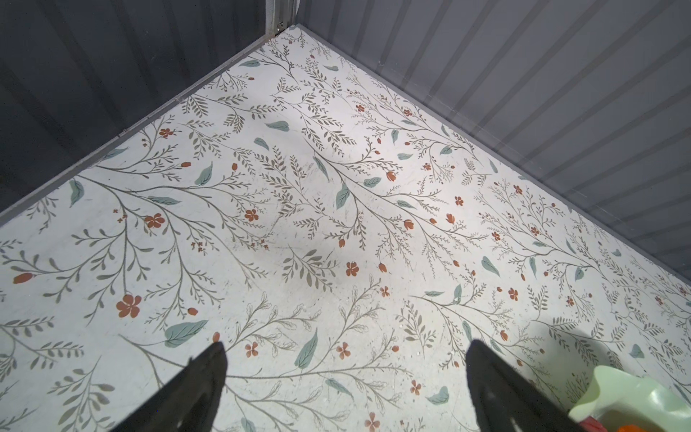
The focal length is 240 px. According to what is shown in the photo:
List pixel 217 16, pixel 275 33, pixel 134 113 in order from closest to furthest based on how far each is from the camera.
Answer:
pixel 134 113 < pixel 217 16 < pixel 275 33

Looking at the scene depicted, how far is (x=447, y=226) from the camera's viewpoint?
1.153ft

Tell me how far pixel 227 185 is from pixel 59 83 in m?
0.177

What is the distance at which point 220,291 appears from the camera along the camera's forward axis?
23.3cm

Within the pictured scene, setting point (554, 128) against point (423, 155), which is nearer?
point (423, 155)

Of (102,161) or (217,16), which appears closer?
(102,161)

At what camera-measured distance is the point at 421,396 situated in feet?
0.810

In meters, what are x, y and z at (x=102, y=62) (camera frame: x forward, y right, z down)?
(0.262, -0.264, -0.155)

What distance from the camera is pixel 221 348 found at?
0.297ft

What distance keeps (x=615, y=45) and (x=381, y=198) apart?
14.59 inches

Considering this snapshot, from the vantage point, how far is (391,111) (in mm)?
424

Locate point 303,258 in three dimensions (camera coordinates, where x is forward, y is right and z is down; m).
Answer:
(0.271, -0.047, 0.044)

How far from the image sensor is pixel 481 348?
0.086m

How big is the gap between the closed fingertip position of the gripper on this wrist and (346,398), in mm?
172

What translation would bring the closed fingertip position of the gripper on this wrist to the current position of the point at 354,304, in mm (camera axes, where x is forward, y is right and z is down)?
(172, 10, 40)

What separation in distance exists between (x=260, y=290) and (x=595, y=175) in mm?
606

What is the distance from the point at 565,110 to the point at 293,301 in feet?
1.673

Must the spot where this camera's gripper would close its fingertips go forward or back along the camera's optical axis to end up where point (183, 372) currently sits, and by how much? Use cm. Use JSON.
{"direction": "back", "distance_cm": 1.9}

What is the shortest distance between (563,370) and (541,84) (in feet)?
1.296

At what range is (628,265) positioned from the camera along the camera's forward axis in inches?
17.29

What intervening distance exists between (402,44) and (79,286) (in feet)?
1.743

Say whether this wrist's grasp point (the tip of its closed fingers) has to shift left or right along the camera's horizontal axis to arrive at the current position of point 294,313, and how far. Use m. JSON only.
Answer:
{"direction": "left", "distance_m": 0.051}

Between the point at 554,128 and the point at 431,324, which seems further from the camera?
the point at 554,128

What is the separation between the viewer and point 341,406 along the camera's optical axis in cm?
22.3

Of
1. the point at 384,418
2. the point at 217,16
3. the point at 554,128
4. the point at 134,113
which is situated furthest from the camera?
the point at 554,128

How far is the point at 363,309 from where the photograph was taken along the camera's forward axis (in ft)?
0.872

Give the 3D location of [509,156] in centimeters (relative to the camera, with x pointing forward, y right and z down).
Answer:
(49.7, 33.4, -11.3)
